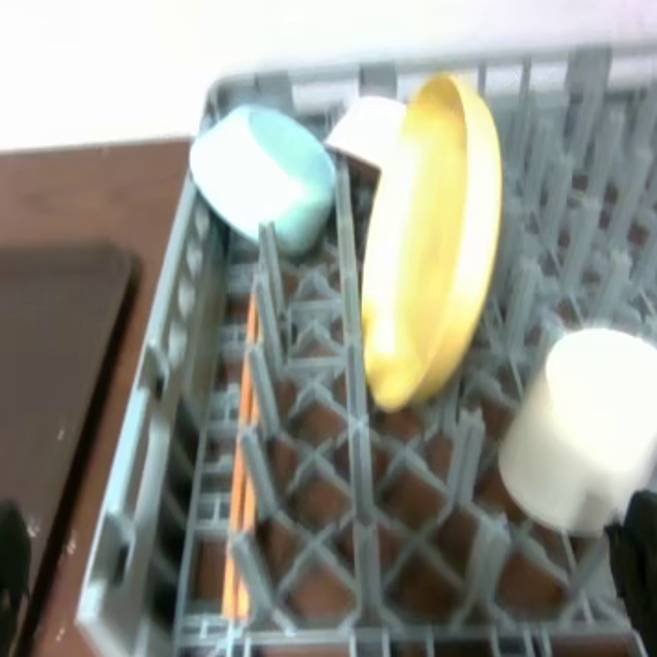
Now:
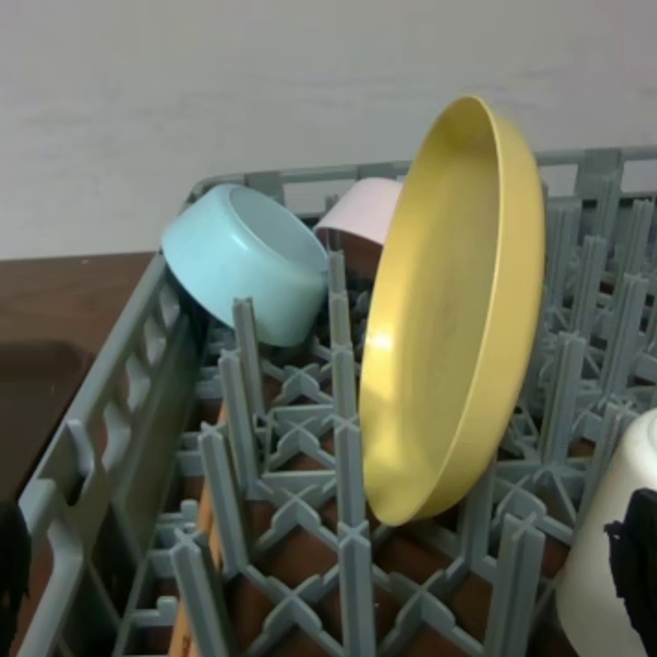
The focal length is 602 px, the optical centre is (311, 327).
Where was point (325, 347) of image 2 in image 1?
[333, 254]
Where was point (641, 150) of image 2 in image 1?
[630, 44]
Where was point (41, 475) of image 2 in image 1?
[138, 386]
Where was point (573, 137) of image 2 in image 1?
[570, 24]
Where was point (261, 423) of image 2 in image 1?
[283, 318]
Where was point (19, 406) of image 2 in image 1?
[79, 301]
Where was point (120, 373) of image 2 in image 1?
[176, 292]
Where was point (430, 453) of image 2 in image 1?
[419, 348]
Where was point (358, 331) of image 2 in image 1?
[361, 231]
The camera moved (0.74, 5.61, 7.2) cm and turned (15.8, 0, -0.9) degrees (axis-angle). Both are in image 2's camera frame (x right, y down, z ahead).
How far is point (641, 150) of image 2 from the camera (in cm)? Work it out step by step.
In image 1: (630, 44)
Lens distortion: small
With the camera's turn undone = (630, 44) rotated by (-15.8, 0, 0.9) degrees = (607, 232)
Shift in y = 232 − 150 = 82 px
Pixels from centre = 232 − 327 = -95 px
Depth = (focal length × move down − pixels from centre × move ahead) ÷ shift = (602 × 5.61 − (-95) × 7.2) ÷ 82 = (3377.22 − (-684)) ÷ 82 = 4061.22 ÷ 82 = 49.5 cm
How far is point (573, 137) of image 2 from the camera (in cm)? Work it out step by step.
In image 1: (570, 24)
Lens distortion: small
With the camera's turn undone = (570, 24) rotated by (-15.8, 0, 0.9) degrees = (550, 214)
Shift in y = 214 − 137 = 77 px
Pixels from centre = 214 − 327 = -113 px
Depth = (focal length × move down − pixels from centre × move ahead) ÷ shift = (602 × 5.61 − (-113) × 7.2) ÷ 77 = (3377.22 − (-813.6)) ÷ 77 = 4190.82 ÷ 77 = 54.4 cm
